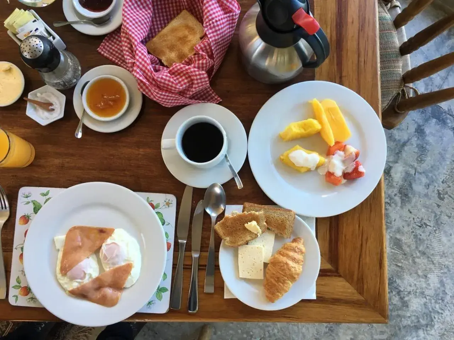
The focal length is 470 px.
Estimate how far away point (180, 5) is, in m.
0.89
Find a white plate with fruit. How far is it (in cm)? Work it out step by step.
Location: (325, 146)
Edge pixels: (253, 124), (381, 172)
Size in pixels = √((381 − 253)² + (172 − 124)²) = 137 px
Physical size ≈ 25.4 cm
Depth = focal length × physical size ÷ size in pixels = 470 × 25.4 ÷ 137 = 87.1 cm
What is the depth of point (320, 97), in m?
0.89
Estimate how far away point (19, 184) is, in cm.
87.7
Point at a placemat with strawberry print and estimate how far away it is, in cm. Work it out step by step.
Location: (34, 207)
Edge pixels: (14, 244), (173, 246)
Size in pixels = √((173 − 14)² + (246 − 244)²) = 159 px
Physical size ≈ 29.3 cm
Depth = focal length × physical size ÷ size in pixels = 470 × 29.3 ÷ 159 = 86.6 cm
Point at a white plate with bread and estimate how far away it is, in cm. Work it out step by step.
Location: (267, 256)
Edge pixels: (235, 212), (298, 301)
Size in pixels = √((298 − 235)² + (301 − 212)²) = 109 px
Physical size ≈ 19.4 cm
Depth = focal length × physical size ÷ size in pixels = 470 × 19.4 ÷ 109 = 83.7 cm
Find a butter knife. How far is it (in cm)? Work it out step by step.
Location: (181, 245)
Edge pixels: (175, 309), (188, 185)
Size in pixels = √((188 − 175)² + (309 − 185)²) = 125 px
Physical size ≈ 22.7 cm
Depth = focal length × physical size ÷ size in pixels = 470 × 22.7 ÷ 125 = 85.4 cm
